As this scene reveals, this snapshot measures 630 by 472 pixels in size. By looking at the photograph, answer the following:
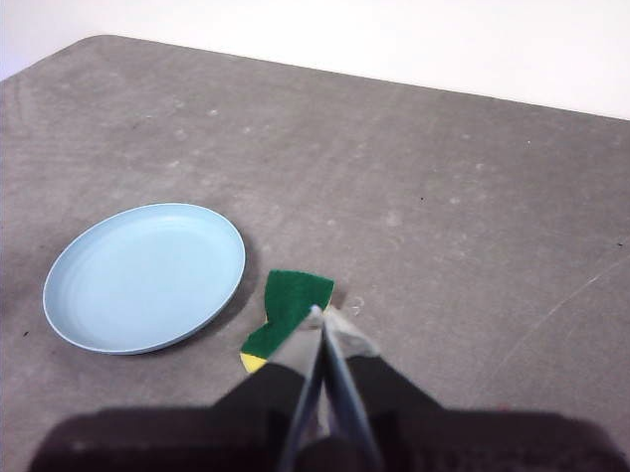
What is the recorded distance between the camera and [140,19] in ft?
3.010

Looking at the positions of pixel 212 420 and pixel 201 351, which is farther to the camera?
pixel 201 351

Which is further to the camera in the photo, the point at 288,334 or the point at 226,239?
the point at 226,239

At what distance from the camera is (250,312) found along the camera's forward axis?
1.499 feet

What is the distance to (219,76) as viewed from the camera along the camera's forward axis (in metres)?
0.824

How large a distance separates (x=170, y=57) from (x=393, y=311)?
0.706 m

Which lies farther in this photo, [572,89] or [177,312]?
[572,89]

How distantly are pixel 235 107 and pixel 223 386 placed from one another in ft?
1.592

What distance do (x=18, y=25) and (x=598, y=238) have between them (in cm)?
120.0

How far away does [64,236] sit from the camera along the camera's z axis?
54.1 centimetres

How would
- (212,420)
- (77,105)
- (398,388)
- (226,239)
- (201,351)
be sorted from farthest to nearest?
(77,105) > (226,239) > (201,351) > (398,388) > (212,420)

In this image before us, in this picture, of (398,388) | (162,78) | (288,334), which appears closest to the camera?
(398,388)

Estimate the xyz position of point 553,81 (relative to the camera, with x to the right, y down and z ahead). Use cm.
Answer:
(36.9, -23.9, 68.8)

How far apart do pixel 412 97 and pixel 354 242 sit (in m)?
0.351

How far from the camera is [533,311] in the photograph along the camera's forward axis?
0.444 meters

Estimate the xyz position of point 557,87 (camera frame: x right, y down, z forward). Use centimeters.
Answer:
(37.7, -23.1, 69.2)

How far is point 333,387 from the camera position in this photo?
0.106 metres

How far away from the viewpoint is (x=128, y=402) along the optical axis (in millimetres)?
394

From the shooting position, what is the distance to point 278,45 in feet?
2.738

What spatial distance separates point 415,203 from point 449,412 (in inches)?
20.52

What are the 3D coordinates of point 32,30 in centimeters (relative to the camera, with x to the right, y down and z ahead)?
(-63.0, -46.0, 101.2)

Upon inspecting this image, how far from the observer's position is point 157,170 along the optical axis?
0.628m

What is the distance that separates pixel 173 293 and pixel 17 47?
0.929m
